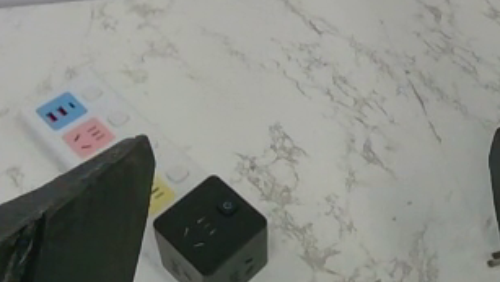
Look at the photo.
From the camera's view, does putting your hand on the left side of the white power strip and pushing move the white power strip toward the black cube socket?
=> yes
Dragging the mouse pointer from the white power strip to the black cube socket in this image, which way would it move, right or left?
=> right
